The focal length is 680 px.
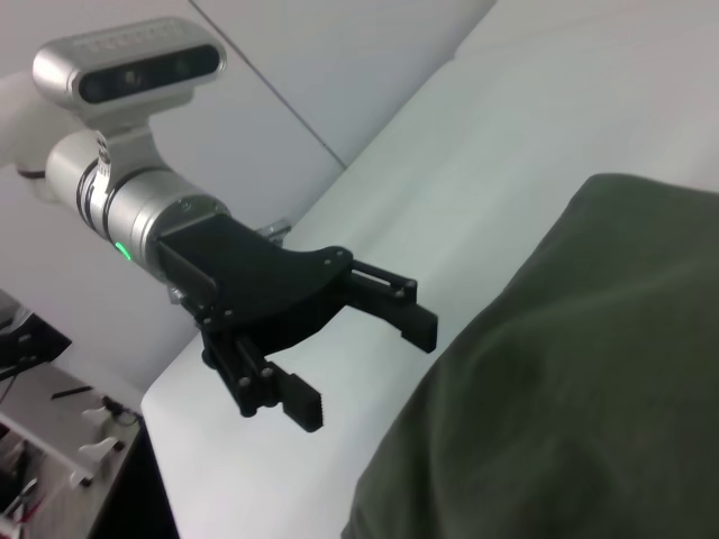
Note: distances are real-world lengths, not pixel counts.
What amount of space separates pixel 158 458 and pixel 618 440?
0.529 metres

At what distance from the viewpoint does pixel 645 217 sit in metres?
0.313

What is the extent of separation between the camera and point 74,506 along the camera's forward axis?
2967 millimetres

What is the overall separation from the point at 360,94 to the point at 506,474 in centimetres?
73.7

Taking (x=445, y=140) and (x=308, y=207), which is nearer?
(x=445, y=140)

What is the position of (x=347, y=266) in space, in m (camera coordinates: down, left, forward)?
(-0.003, 0.009, 0.354)

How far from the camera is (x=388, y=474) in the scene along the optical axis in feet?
1.090

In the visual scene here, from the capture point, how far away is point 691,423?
23.0 cm

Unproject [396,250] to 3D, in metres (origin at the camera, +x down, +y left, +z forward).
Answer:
(-0.020, -0.028, 0.620)

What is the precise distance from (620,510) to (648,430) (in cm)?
2.9

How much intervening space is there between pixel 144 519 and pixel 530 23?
702 mm

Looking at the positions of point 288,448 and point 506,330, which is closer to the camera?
point 506,330

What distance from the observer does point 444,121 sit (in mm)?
770

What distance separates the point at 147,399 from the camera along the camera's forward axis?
82.5cm

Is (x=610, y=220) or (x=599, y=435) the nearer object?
(x=599, y=435)

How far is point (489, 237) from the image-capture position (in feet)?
1.694

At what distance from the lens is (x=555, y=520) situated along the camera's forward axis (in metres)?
0.246

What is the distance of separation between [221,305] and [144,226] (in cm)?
9.8

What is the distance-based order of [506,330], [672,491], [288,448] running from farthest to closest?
[288,448] → [506,330] → [672,491]

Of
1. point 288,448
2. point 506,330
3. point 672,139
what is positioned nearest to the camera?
point 506,330

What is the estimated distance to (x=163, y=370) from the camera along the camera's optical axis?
88.2cm

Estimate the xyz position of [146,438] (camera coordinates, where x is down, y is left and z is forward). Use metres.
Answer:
(0.186, 0.246, 0.772)

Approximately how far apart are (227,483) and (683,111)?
1.400 feet
